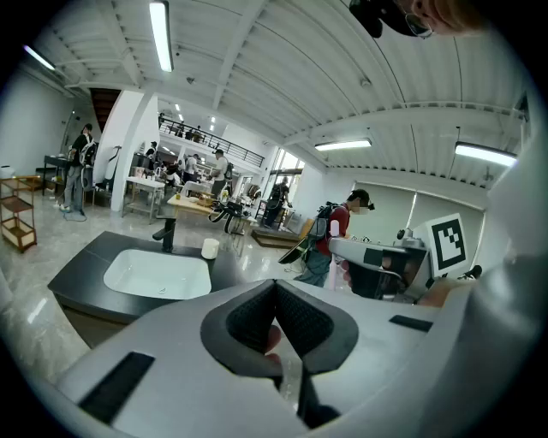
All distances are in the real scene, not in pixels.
> Let me check the distance from the point at (x=349, y=138) to the point at (x=252, y=230). Reply in plain English.
The distance of the point at (x=349, y=138) from the point at (x=252, y=230) is about 3.34 metres.
> Next: the point at (x=343, y=131) or the point at (x=252, y=230), which is closer to the camera? Reply in plain English.
Between the point at (x=343, y=131) and the point at (x=252, y=230), the one more in the foreground is the point at (x=343, y=131).
> Guess how far the point at (x=354, y=185) is from the lens. Reply in plain English.
The distance between the lens and the point at (x=354, y=185) is 3.61 metres.
